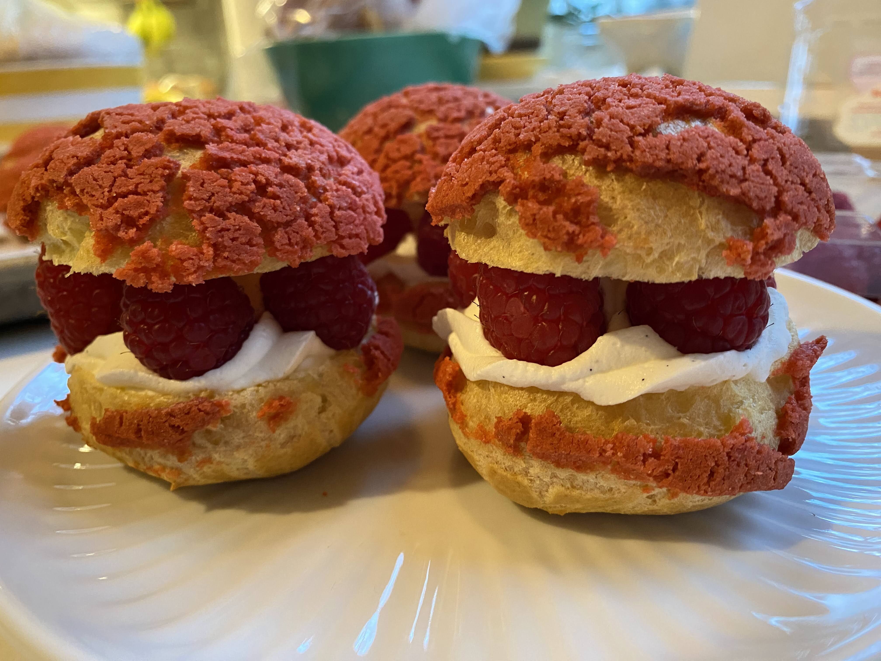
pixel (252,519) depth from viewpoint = 6.3 in.
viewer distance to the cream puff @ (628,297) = 5.8 in.
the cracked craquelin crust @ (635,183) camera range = 5.2 in.
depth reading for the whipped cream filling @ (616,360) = 5.5 in.
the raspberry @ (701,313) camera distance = 5.5 in.
